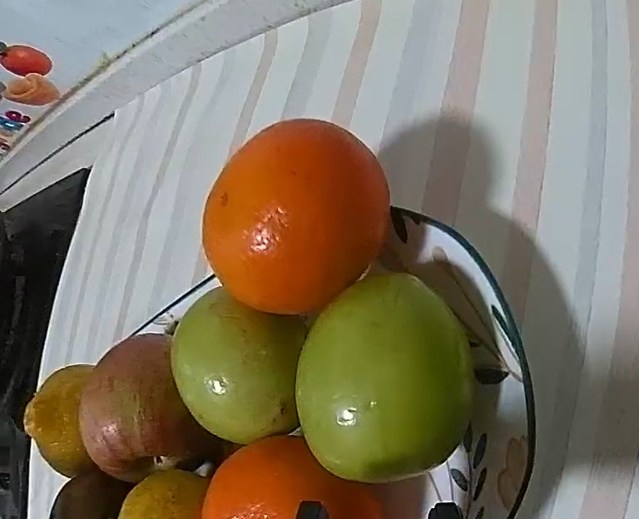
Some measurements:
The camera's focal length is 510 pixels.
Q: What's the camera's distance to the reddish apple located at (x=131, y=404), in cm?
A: 19.3 centimeters
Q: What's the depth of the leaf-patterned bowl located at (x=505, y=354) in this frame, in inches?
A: 5.5 inches
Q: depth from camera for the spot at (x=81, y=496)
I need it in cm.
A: 20.3 centimeters
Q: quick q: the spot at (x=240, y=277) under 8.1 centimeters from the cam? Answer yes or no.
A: No
